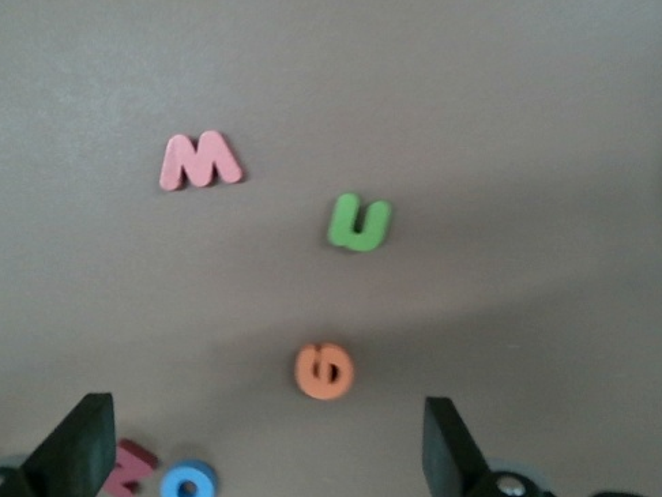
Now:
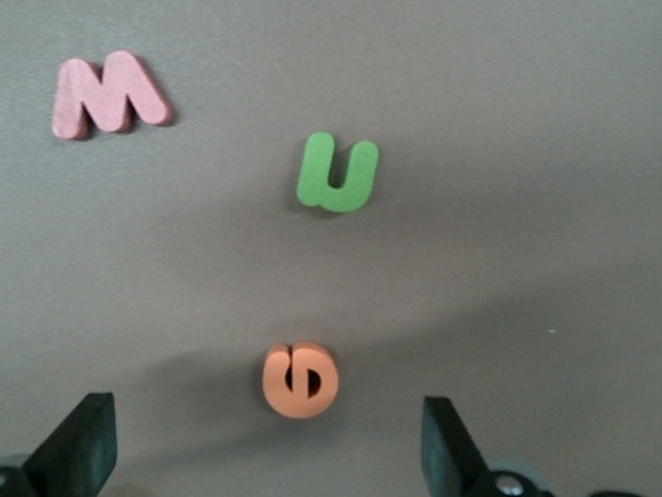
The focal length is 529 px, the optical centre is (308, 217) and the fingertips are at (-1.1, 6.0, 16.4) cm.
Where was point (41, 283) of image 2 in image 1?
[139, 290]
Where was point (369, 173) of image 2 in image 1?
[382, 224]
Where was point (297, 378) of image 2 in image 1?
[322, 369]
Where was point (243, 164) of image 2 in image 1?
[291, 212]
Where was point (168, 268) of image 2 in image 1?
[231, 284]
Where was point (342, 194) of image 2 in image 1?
[362, 238]
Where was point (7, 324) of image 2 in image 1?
[112, 317]
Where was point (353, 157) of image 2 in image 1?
[371, 212]
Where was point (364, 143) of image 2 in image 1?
[380, 203]
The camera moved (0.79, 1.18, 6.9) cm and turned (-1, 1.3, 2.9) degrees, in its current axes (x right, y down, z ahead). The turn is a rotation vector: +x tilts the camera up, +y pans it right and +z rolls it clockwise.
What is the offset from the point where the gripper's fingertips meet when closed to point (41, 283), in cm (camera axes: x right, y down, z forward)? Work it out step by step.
In image 1: (139, 290)
Lens distortion: small
Without the rotation = (139, 290) rotated by (1, -1.3, -2.9) degrees = (130, 290)
Shift in x = 130 - 41 = 89 px
Pixels from centre = 130 - 308 = -178 px
Depth = (focal length * move right - pixels from centre * move ahead) / shift = (529 * 0.79 - (-178) * 6.9) / 89 = (417.91 - (-1228.2)) / 89 = 1646.11 / 89 = 18.5 cm
Right of the camera = (x - centre x) * depth / focal length = (41 - 308) * 18.5 / 529 = -9.3 cm
Down from the camera = (y - centre y) * depth / focal length = (283 - 217) * 18.5 / 529 = 2.3 cm
Offset = (right, down, depth) - fingertips = (-9.3, 2.3, 18.5) - (-1.1, 6.0, 16.4) = (-8.2, -3.7, 2.1) cm
Between the fingers? no
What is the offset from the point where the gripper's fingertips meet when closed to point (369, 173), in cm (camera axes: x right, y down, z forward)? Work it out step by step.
In image 1: (382, 224)
Lens distortion: small
Without the rotation = (382, 224) rotated by (1, -1.3, -2.9) degrees = (370, 211)
Shift in y = 211 - 173 = 38 px
Pixels from centre = 211 - 217 = -6 px
Depth = (focal length * move down - pixels from centre * move ahead) / shift = (529 * 1.18 - (-6) * 6.9) / 38 = (624.22 - (-41.4)) / 38 = 665.62 / 38 = 17.5 cm
Right of the camera = (x - centre x) * depth / focal length = (369 - 308) * 17.5 / 529 = 2.0 cm
Down from the camera = (y - centre y) * depth / focal length = (173 - 217) * 17.5 / 529 = -1.5 cm
Offset = (right, down, depth) - fingertips = (2.0, -1.5, 17.5) - (-1.1, 6.0, 16.4) = (3.1, -7.5, 1.1) cm
Between the fingers? no
